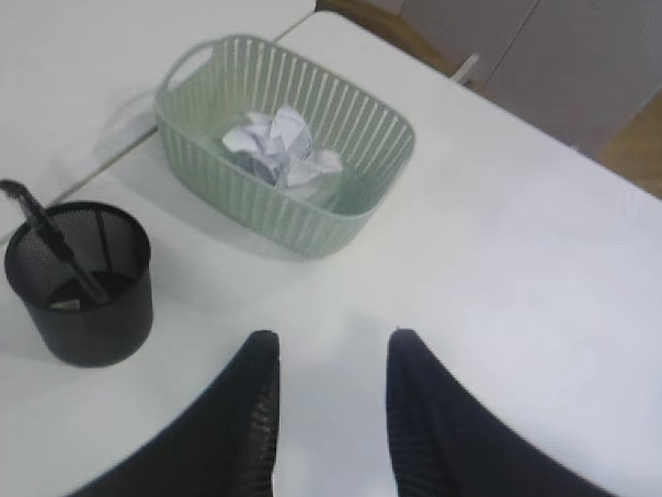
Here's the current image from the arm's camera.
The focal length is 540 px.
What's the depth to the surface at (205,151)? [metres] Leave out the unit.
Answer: 0.409
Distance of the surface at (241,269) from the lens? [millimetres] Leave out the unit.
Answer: 465
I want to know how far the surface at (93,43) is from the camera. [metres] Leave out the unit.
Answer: 0.567
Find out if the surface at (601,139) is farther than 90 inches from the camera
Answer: No
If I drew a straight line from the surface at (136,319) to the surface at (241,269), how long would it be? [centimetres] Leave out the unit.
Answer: 11.7
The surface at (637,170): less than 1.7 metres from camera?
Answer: No
